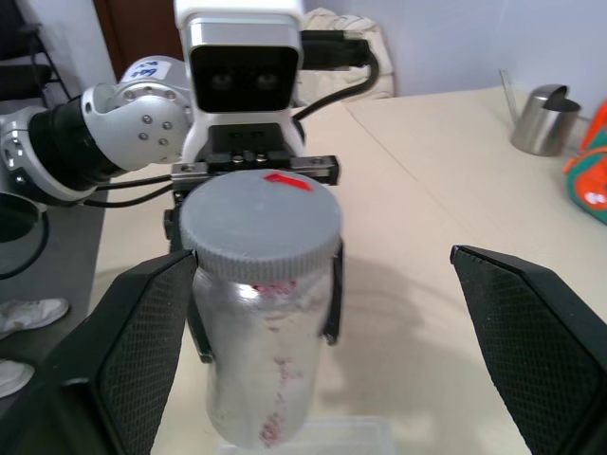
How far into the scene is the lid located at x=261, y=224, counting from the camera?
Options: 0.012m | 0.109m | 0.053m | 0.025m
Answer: 0.109m
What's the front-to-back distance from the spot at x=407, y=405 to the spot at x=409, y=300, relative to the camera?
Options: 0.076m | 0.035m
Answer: 0.076m
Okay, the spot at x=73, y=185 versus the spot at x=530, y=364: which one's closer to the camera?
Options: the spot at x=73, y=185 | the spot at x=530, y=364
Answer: the spot at x=530, y=364
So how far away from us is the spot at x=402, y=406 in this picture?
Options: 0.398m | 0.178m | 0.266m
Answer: 0.266m
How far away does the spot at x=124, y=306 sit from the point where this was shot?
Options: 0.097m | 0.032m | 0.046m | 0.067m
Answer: 0.067m
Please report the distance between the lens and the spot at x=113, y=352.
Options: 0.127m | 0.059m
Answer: 0.059m
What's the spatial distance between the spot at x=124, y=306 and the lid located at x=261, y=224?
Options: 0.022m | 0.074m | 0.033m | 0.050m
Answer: 0.050m
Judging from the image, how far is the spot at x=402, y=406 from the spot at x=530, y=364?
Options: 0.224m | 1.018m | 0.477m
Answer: 0.224m
